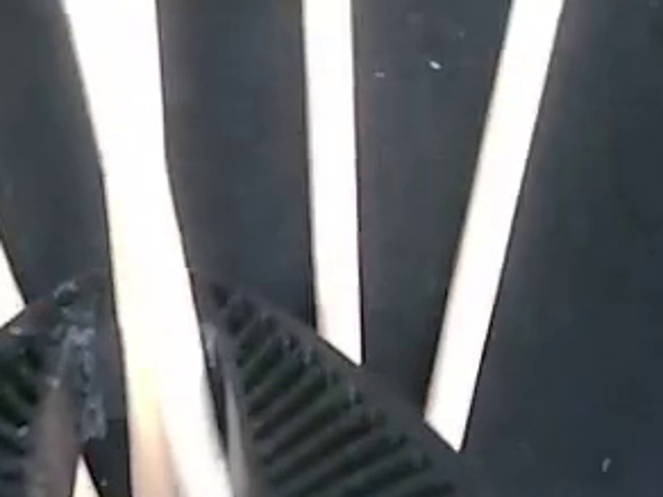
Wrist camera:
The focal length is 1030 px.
(1) How far into the scene is the point at x=371, y=189, counting from the camera? Report lengths in mm. Number only.
Solution: 141
(2) Measure the point at x=157, y=159 to the point at x=643, y=389, straight line. Report lengths in mm. Number only.
Solution: 86
(3) The point at x=539, y=405 is less than 300 mm from camera, true? (Y/N)
Solution: Y
(4) How far is the point at x=330, y=334 from me, looking through this camera? Report lengths in mm. Number only.
Solution: 148
(5) How far does the camera sit from the point at x=157, y=159? Report lengths in mm. Number only.
Solution: 127
(6) Need depth of the point at x=198, y=321 from the camera. Report lengths in mm. Number only.
Solution: 126
(7) What is the direct line distance between the point at x=316, y=225 and the point at x=198, y=321? Report lengths in mm. Number only.
Solution: 24
(8) Give me the depth of the point at x=643, y=389. Report lengths in mm. Number only.
Solution: 167
